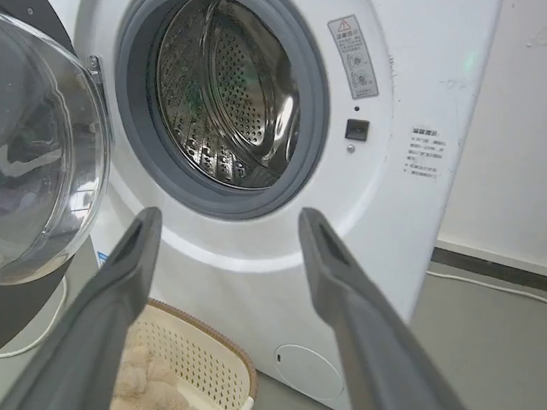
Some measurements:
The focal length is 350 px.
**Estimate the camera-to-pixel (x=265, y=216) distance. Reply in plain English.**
48.4 cm.

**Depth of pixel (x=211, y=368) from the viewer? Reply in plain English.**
It's about 55.2 cm away.

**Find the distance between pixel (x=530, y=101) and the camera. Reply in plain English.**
It's about 73.5 cm away.

